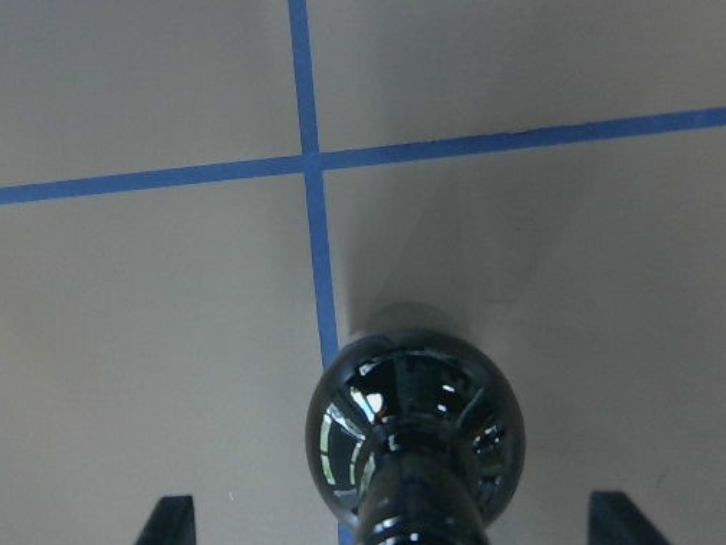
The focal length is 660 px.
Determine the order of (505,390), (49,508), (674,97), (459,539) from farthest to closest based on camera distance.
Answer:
(49,508), (674,97), (505,390), (459,539)

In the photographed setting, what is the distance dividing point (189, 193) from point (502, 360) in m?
0.197

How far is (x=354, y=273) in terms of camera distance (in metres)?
0.368

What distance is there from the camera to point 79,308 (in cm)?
37.7

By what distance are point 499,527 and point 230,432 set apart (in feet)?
0.517

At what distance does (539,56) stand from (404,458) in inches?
10.38

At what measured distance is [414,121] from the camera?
36.3 centimetres

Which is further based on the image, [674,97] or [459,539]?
[674,97]

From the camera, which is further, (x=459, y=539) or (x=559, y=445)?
(x=559, y=445)

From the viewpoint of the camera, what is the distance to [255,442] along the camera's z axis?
1.227 ft

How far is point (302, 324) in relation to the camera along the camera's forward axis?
370 millimetres

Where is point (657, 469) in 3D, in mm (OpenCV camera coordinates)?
(158, 106, 363)

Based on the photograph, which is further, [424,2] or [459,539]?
[424,2]

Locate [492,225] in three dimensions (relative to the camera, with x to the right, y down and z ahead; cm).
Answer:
(7.0, -2.6, 36.3)

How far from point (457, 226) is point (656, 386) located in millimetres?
136

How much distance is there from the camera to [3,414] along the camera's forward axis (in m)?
0.382

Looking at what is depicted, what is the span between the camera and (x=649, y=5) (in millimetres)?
355

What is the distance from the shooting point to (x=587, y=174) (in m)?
0.359

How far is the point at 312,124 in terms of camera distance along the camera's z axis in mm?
366

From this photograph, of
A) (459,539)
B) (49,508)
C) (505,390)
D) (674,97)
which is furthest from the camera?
(49,508)

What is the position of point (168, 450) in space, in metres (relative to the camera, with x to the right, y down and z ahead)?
(-0.111, 0.102, 0.377)

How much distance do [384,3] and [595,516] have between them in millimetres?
297

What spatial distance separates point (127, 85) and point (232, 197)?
0.088m
